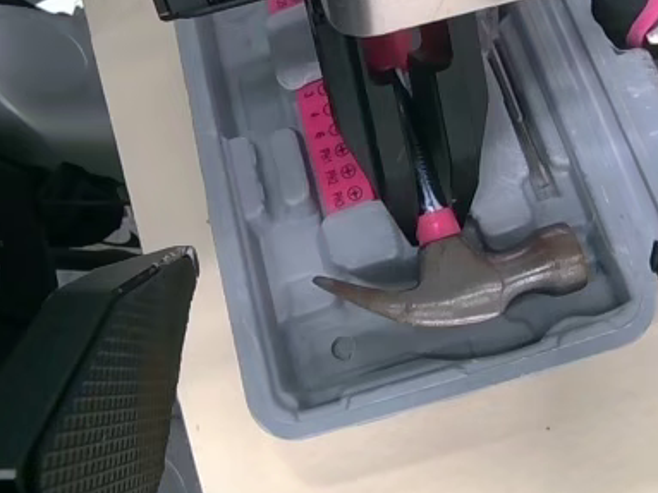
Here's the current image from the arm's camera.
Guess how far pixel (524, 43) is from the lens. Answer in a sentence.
Measured from the camera, pixel (524, 43) is 0.210 meters away.

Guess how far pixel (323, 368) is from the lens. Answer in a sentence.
Measured from the camera, pixel (323, 368) is 0.208 meters away.

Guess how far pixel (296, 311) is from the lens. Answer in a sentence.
Measured from the camera, pixel (296, 311) is 0.213 meters away.

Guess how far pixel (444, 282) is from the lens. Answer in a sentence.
Measured from the camera, pixel (444, 282) is 0.185 meters away.

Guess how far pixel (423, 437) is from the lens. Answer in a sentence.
Measured from the camera, pixel (423, 437) is 0.203 meters away.

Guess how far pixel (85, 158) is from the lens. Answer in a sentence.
Measured from the camera, pixel (85, 158) is 0.388 meters away.

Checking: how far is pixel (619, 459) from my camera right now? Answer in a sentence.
Looking through the camera, pixel (619, 459) is about 0.189 meters away.

